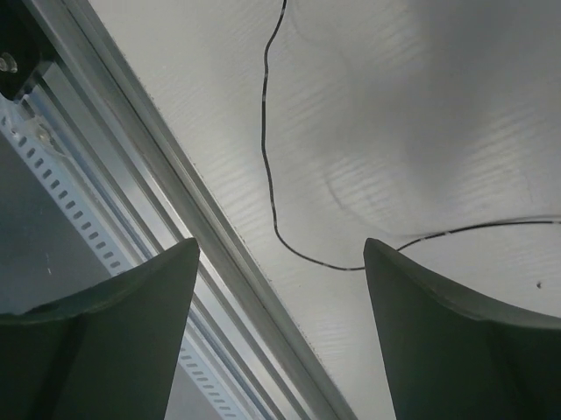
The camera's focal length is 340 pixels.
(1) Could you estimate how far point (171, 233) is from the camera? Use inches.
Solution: I'd say 10.7 in.
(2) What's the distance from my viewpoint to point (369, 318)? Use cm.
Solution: The camera is 23.6 cm from point (369, 318).
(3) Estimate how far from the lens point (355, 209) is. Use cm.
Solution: 20.4 cm.
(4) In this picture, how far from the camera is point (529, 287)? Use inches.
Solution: The camera is 7.3 in from point (529, 287).
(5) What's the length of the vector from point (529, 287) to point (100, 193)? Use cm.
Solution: approx 31.0 cm
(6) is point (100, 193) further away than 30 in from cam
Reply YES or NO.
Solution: NO
